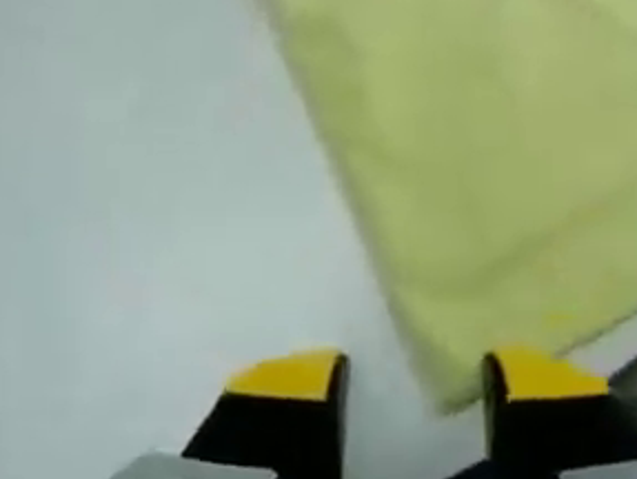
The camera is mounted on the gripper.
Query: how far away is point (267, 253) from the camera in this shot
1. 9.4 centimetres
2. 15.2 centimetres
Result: 2
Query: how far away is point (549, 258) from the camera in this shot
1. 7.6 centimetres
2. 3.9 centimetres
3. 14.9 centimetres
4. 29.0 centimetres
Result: 3
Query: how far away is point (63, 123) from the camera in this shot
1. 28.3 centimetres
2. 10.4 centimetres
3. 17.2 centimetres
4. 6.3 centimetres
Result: 3
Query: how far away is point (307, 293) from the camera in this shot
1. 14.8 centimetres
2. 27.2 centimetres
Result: 1
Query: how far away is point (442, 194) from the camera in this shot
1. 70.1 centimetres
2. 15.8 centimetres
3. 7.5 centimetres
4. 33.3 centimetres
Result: 2
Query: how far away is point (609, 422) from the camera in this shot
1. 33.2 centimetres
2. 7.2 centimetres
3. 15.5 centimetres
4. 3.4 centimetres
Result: 2
